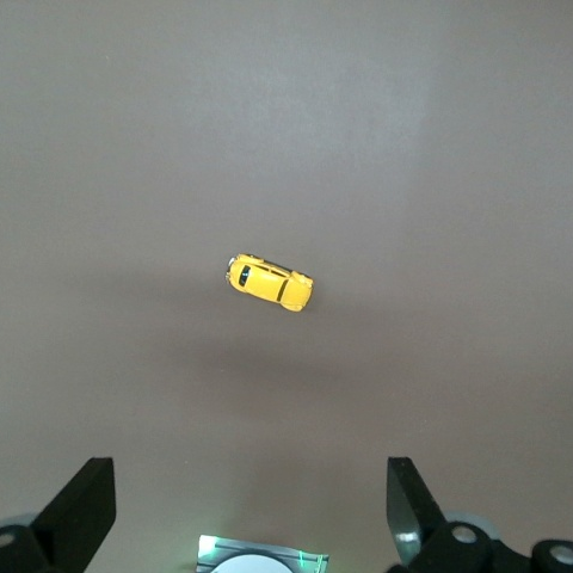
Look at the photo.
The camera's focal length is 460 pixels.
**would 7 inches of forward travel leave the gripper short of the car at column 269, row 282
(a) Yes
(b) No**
(a) Yes

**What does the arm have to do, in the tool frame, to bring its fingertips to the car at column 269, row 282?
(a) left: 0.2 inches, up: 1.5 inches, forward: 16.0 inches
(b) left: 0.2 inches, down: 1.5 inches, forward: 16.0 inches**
(a) left: 0.2 inches, up: 1.5 inches, forward: 16.0 inches

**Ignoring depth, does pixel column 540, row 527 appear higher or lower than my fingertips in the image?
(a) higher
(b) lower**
(b) lower

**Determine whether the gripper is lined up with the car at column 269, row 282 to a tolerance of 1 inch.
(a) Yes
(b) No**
(b) No

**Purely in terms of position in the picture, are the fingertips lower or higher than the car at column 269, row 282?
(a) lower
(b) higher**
(a) lower

